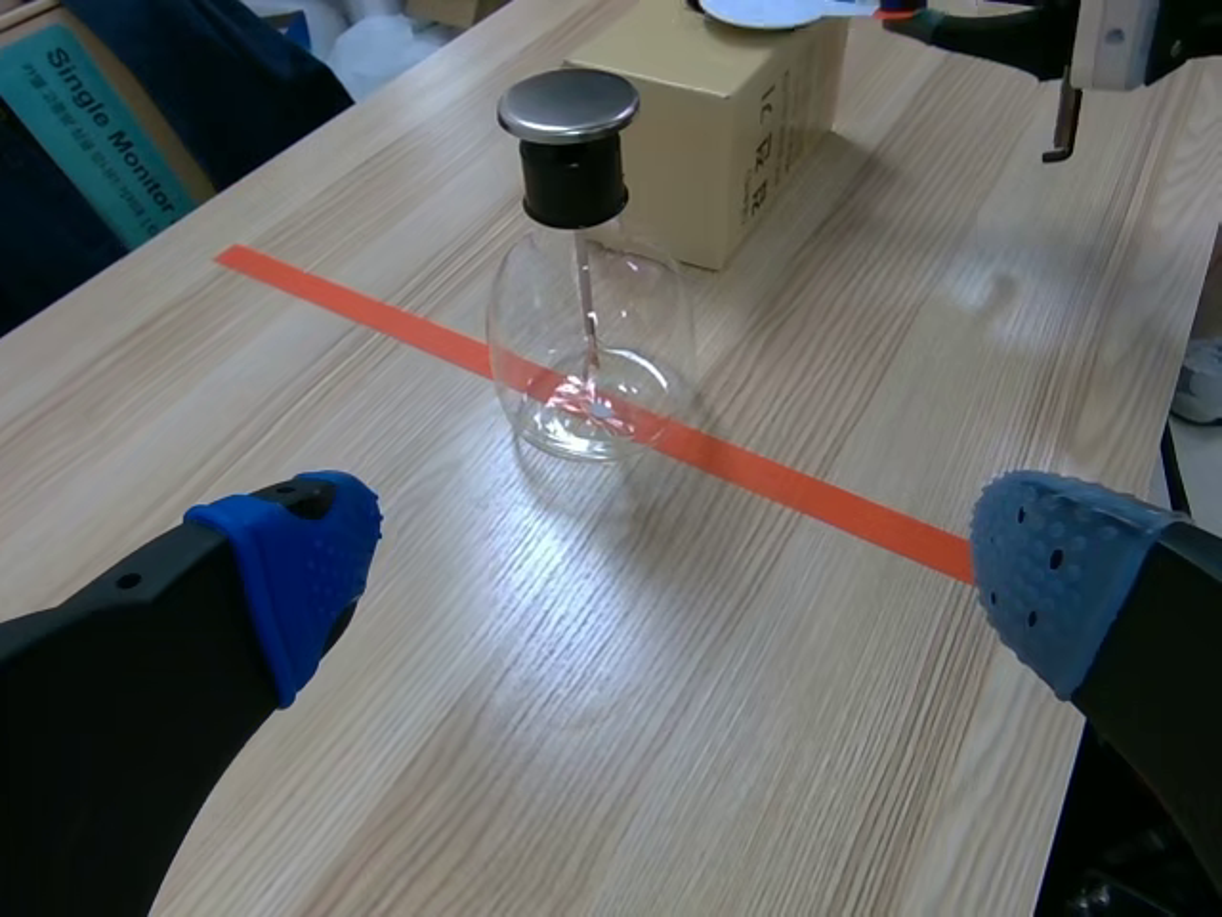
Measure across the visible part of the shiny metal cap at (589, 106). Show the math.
Real size ≈ 4.7 cm
Endpoints: (499, 106), (638, 106)
Apparent size = 638 - 499 = 139 px
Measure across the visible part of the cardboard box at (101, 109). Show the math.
Real size ≈ 8.0 cm
Endpoints: (52, 159), (134, 77)
Apparent size = √((134 - 52)² + (159 - 77)²) = 116 px
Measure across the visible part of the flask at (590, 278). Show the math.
Real size ≈ 15.9 cm
Endpoints: (590, 69), (590, 459)
Apparent size = 459 - 69 = 390 px
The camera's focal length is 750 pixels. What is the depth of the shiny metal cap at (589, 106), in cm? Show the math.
Depth = focal length · real size / apparent size = 750 · 4.7 / 139 = 25.4 cm
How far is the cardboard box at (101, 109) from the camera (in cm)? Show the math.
Depth = focal length · real size / apparent size = 750 · 8.0 / 116 = 51.7 cm
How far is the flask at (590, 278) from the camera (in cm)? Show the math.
Depth = focal length · real size / apparent size = 750 · 15.9 / 390 = 30.6 cm
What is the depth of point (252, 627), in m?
0.087
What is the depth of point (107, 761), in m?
0.067
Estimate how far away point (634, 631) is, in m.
0.302
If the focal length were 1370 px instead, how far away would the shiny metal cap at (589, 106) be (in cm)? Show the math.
Depth = focal length · real size / apparent size = 1370 · 4.7 / 139 = 46.3 cm
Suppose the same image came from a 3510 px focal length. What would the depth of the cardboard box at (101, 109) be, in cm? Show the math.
Depth = focal length · real size / apparent size = 3510 · 8.0 / 116 = 242.1 cm
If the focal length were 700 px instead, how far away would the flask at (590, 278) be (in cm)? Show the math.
Depth = focal length · real size / apparent size = 700 · 15.9 / 390 = 28.5 cm
